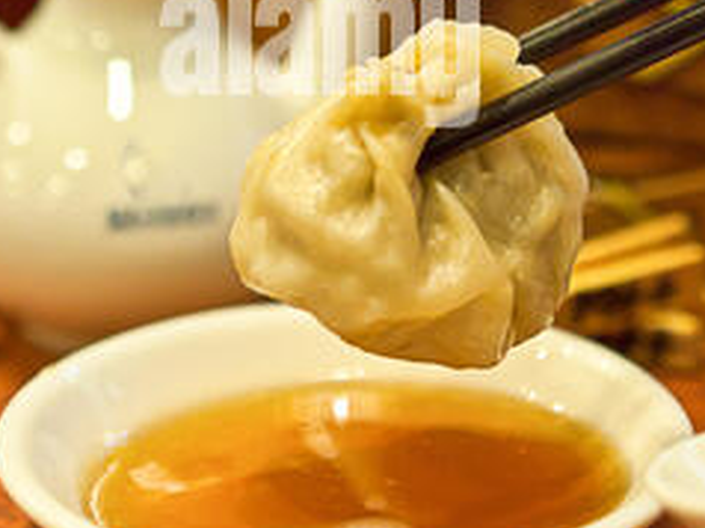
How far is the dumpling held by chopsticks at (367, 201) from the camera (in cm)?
41.6
